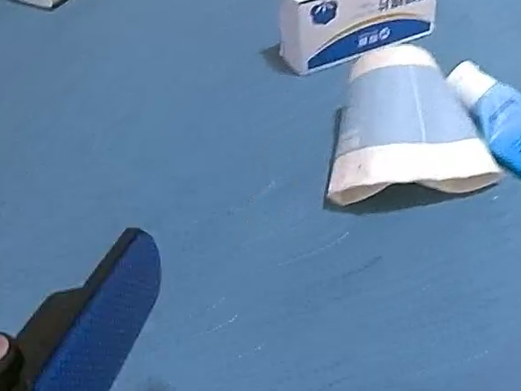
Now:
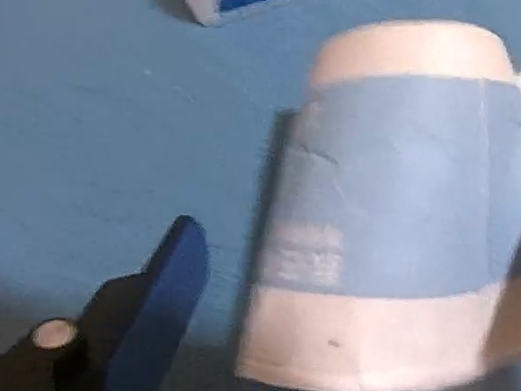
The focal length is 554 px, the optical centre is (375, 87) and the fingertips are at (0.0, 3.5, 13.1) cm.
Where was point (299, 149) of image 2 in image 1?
[344, 114]
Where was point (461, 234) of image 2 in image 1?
[410, 121]
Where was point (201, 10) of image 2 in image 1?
[300, 68]
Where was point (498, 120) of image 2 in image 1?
[427, 83]
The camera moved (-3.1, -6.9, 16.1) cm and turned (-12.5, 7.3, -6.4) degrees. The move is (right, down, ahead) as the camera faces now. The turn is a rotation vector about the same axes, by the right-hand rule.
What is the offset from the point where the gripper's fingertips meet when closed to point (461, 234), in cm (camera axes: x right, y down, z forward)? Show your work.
In image 1: (410, 121)
Lens distortion: small
With the camera's turn undone = (410, 121) rotated by (12.5, -7.3, 6.4) degrees = (342, -1)
Parallax in y = -1 - 234 = -235 px
Pixels from centre = -1 - 87 = -88 px
Depth = (focal length × move down - pixels from centre × move ahead) / parallax = (554 × (-6.9) - (-88) × 16.1) / (-235) = (-3822.6 - (-1416.8)) / (-235) = -2405.8 / (-235) = 10.2 cm
Right of the camera = (x - centre x) × depth / focal length = (461 - 375) × 10.2 / 554 = 1.6 cm
Down from the camera = (y - centre y) × depth / focal length = (234 - 87) × 10.2 / 554 = 2.7 cm
Offset = (right, down, depth) - fingertips = (1.6, 2.7, 10.2) - (0.0, 3.5, 13.1) = (1.6, -0.8, -2.9) cm
Is that point where the fingertips would close? maybe
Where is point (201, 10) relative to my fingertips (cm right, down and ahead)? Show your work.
In image 1: (300, 68)
Lens distortion: small
With the camera's turn undone = (300, 68) rotated by (12.5, -7.3, 6.4) degrees = (232, -71)
Parallax in y = -71 - 10 = -81 px
Pixels from centre = -71 - 87 = -158 px
Depth = (focal length × move down - pixels from centre × move ahead) / parallax = (554 × (-6.9) - (-158) × 16.1) / (-81) = (-3822.6 - (-2543.8)) / (-81) = -1278.8 / (-81) = 15.8 cm
Right of the camera ≈ -5.2 cm
Down from the camera ≈ -2.3 cm
Offset = (right, down, depth) - fingertips = (-5.2, -2.3, 15.8) - (0.0, 3.5, 13.1) = (-5.2, -5.8, 2.7) cm
Is that point where the fingertips would close? no
